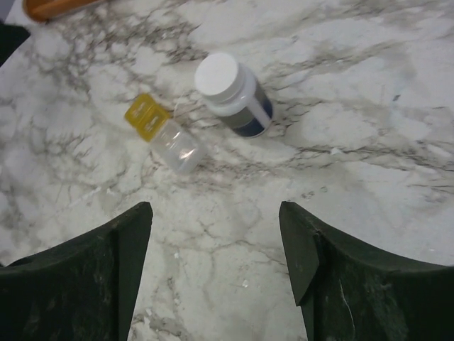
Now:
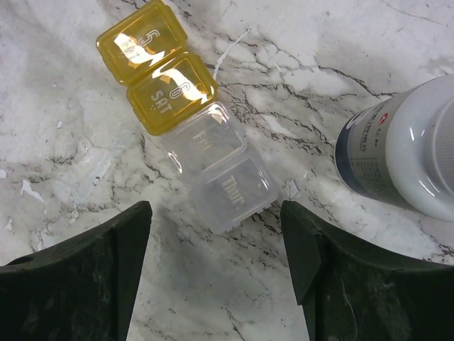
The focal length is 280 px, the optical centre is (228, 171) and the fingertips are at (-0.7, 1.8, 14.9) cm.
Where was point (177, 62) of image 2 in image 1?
[152, 111]
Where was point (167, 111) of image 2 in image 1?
[151, 130]
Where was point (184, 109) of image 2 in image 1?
[156, 126]
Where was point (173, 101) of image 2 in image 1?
[152, 125]
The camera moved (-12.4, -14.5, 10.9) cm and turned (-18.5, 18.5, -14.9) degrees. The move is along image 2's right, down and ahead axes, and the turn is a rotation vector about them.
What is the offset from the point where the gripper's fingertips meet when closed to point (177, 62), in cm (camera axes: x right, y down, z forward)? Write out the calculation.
Same point in image 1: (152, 111)
Lens distortion: small
With the camera's turn undone = (152, 111) rotated by (18.5, -18.5, 14.9) degrees = (58, -54)
Parallax in x = 58 - 177 = -119 px
Pixels from centre = 58 - 228 = -170 px
Depth = (focal length * move right - pixels from centre * move ahead) / parallax = (280 * (-12.4) - (-170) * 10.9) / (-119) = (-3472 - (-1853)) / (-119) = -1619 / (-119) = 13.6 cm
Right of the camera = (x - centre x) * depth / focal length = (177 - 228) * 13.6 / 280 = -2.5 cm
Down from the camera = (y - centre y) * depth / focal length = (62 - 171) * 13.6 / 280 = -5.3 cm
Offset = (right, down, depth) - fingertips = (-2.5, -5.3, 13.6) - (-0.7, 1.8, 14.9) = (-1.8, -7.1, -1.3) cm
Is that point where the fingertips would close? no
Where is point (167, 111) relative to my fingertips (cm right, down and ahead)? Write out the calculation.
Same point in image 1: (151, 130)
Lens distortion: small
With the camera's turn undone = (151, 130) rotated by (18.5, -18.5, 14.9) degrees = (54, -26)
Parallax in y = -26 - 111 = -137 px
Pixels from centre = -26 - 171 = -197 px
Depth = (focal length * move down - pixels from centre * move ahead) / parallax = (280 * (-14.5) - (-197) * 10.9) / (-137) = (-4060 - (-2147.3)) / (-137) = -1912.7 / (-137) = 14.0 cm
Right of the camera = (x - centre x) * depth / focal length = (167 - 228) * 14.0 / 280 = -3.0 cm
Down from the camera = (y - centre y) * depth / focal length = (111 - 171) * 14.0 / 280 = -3.0 cm
Offset = (right, down, depth) - fingertips = (-3.0, -3.0, 14.0) - (-0.7, 1.8, 14.9) = (-2.3, -4.8, -0.9) cm
Is that point where the fingertips would close? no
